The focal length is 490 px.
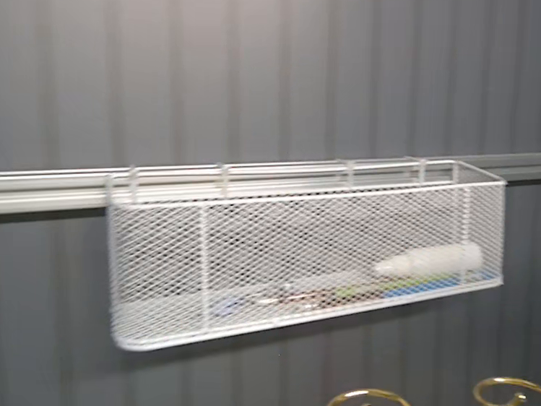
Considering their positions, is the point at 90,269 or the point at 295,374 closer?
the point at 90,269

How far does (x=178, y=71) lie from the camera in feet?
1.596

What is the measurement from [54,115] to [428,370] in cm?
54.3

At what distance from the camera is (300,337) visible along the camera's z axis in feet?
1.915

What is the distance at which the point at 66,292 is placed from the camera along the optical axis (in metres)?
0.488

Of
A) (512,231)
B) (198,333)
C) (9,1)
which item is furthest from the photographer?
(512,231)

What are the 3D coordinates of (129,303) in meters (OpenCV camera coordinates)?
(-0.104, 0.070, 0.382)

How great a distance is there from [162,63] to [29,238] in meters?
0.195

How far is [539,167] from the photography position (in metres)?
0.653

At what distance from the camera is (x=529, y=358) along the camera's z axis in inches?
28.55

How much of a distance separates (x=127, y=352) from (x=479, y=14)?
1.833ft

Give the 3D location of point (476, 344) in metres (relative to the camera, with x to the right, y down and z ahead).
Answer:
(0.298, 0.190, 0.682)

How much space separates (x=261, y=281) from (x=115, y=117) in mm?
202

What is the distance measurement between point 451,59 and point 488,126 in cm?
10.5

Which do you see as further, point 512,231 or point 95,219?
point 512,231

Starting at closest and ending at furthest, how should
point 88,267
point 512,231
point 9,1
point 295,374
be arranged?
point 9,1 < point 88,267 < point 295,374 < point 512,231

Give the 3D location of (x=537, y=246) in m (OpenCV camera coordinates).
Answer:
(0.401, 0.061, 0.696)

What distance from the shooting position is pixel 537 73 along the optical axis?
0.643 metres

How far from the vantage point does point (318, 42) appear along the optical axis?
20.75 inches

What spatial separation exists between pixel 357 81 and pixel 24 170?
350mm

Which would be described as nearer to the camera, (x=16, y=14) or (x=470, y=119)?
(x=16, y=14)

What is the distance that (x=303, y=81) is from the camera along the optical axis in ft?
1.739

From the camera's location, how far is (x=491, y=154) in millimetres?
636
